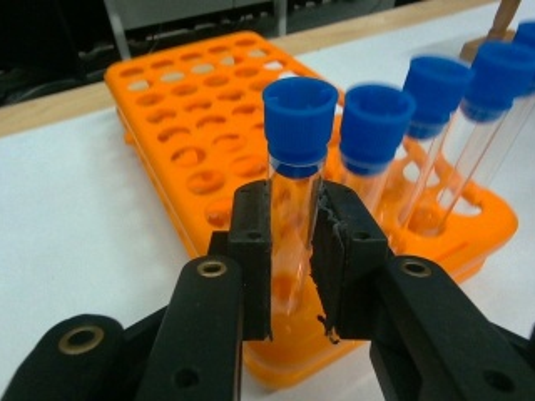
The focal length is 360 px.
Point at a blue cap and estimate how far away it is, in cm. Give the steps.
Location: (378, 107)
Endpoints: (367, 174), (383, 85)
Apparent size = √((383 − 367)² + (174 − 85)²) = 90 px
True size ≈ 1.8 cm
Distance = focal length × true size ÷ apparent size = 360 × 1.8 ÷ 90 = 7.2 cm
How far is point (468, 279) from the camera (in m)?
0.183
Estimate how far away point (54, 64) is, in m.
1.458
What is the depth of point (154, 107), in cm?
21.8
